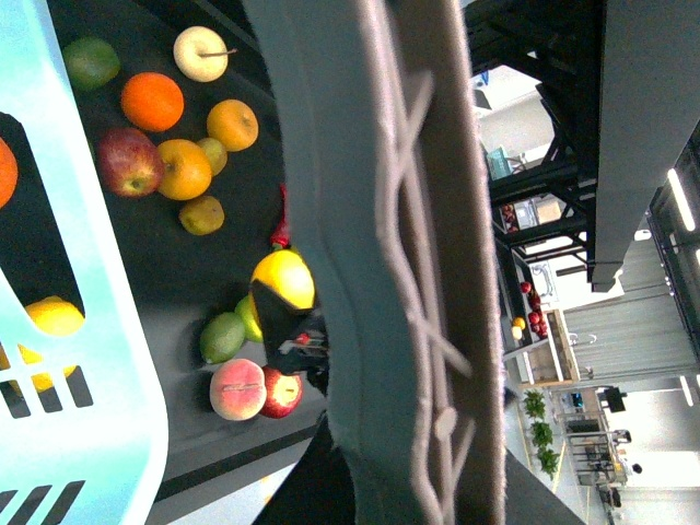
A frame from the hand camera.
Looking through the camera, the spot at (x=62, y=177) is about 191 millimeters away.
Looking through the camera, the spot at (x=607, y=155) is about 574 millimeters away.
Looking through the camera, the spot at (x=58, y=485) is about 204 millimeters away.
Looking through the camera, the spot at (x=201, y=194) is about 668 millimeters away.
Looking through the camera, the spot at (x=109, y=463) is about 207 millimeters away.
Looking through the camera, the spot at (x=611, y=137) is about 516 millimeters away.
